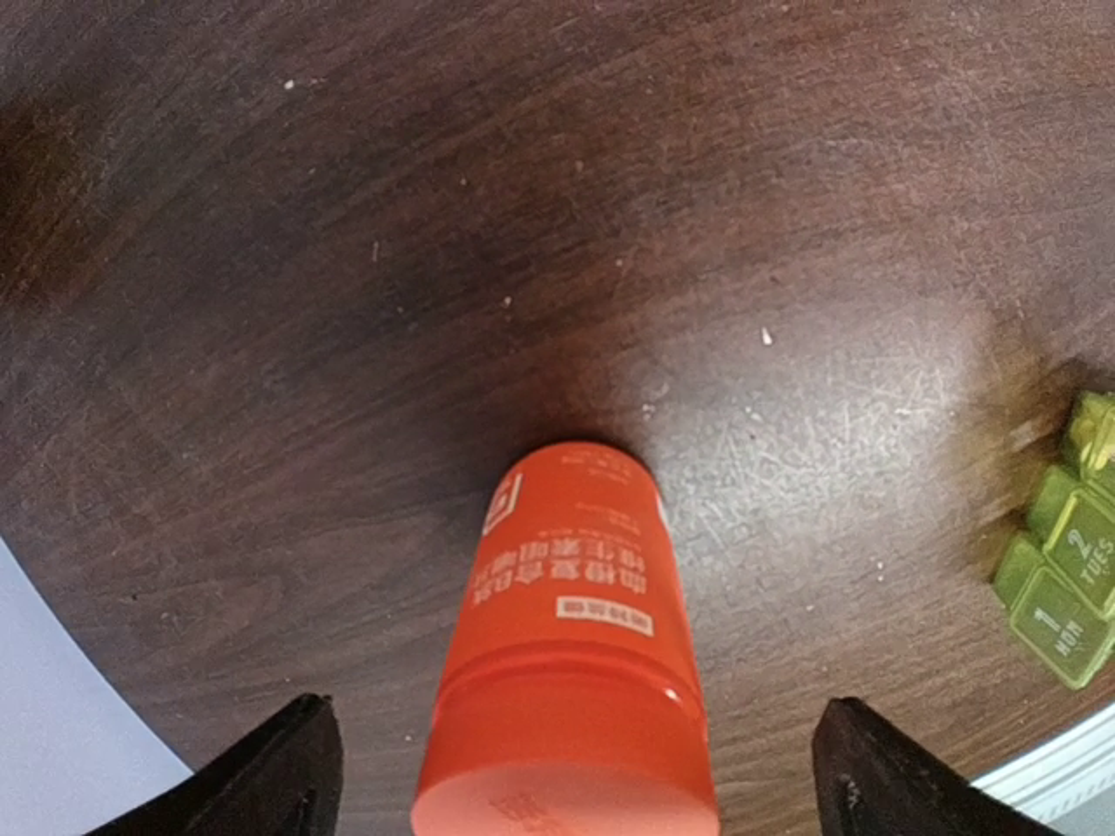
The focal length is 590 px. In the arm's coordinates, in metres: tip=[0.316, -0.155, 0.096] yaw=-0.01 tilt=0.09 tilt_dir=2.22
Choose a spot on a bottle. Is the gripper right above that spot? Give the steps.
Bottle: at (567, 662)
Spot straight below the gripper: (579, 738)
Gap right in the image ≈ -0.002 m
Gap up in the image ≈ 0.018 m
Image right, in the arm's axes = (cos(yaw), sin(yaw)) = (cos(-0.01), sin(-0.01)) = (1.000, -0.010)
Image up, in the arm's axes = (-sin(yaw), cos(yaw)) = (0.010, 1.000)
Move = gap right × image right + gap up × image up = -0.002 × (1.000, -0.010) + 0.018 × (0.010, 1.000) = (-0.002, 0.018) m
New position = tip + move = (0.316, -0.155) + (-0.002, 0.018) = (0.314, -0.137) m
Distance to move = √((-0.002)² + 0.018²) = 0.018 m
Lined up (within 0.02 m)? 0.018 < 0.02, so yes
